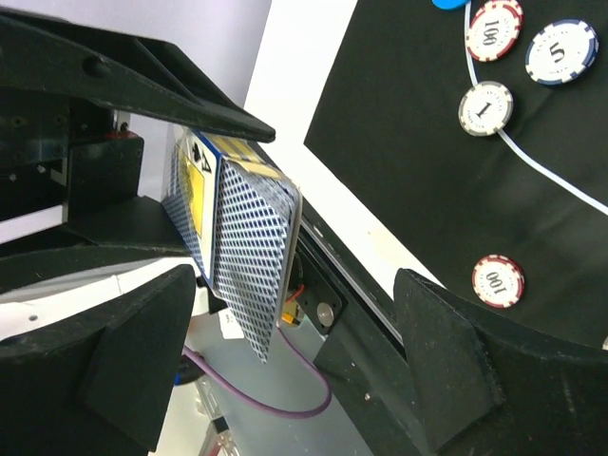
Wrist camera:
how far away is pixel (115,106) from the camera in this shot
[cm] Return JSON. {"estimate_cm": 15.4}
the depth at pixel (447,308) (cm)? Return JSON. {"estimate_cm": 9.9}
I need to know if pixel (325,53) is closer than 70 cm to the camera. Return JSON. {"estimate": true}
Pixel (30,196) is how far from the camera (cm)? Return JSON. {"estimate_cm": 18.4}
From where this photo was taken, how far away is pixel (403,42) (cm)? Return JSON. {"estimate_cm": 35.5}
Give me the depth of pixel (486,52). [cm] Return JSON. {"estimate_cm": 28.7}
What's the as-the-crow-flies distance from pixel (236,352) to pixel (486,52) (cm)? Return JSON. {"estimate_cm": 62.6}
